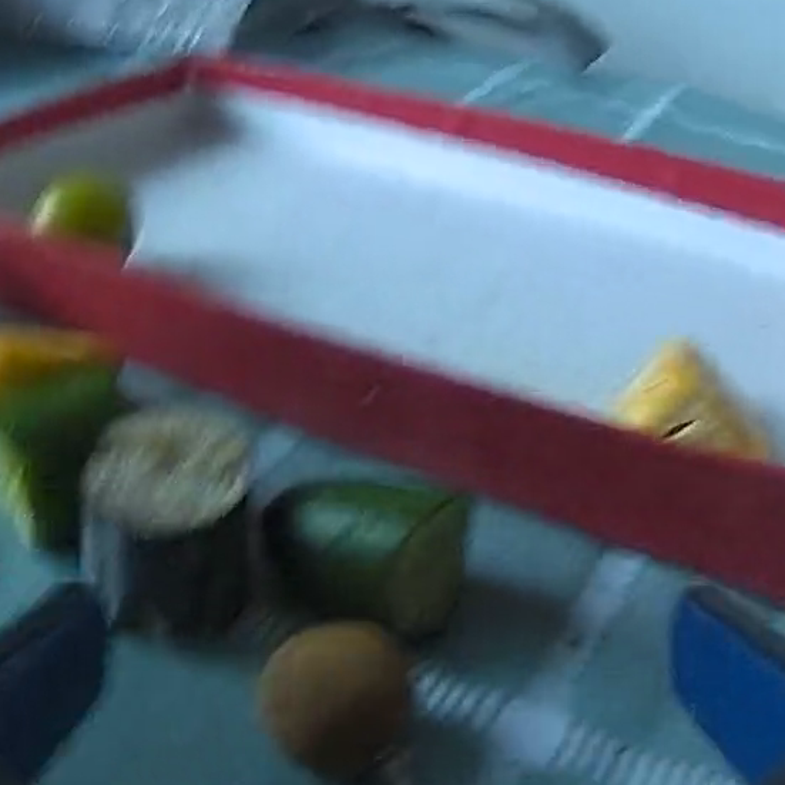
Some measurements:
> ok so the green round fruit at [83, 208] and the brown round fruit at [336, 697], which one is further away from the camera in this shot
green round fruit
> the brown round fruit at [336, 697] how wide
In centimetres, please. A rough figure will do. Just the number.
3
